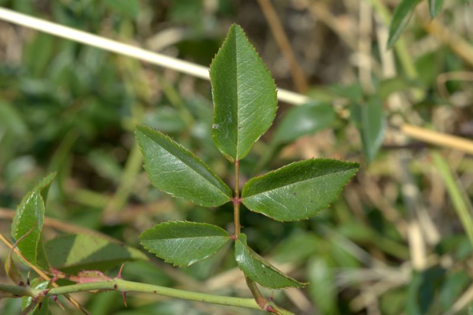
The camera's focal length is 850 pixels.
the leaf midrib at column 236, row 94 span - 0.03 m
object length the green leaflet at column 240, row 96 - 0.03 m
the green leaflet at column 240, row 96 range from camera - 0.18 m
depth of the leaf midrib at column 236, row 94 - 0.18 m
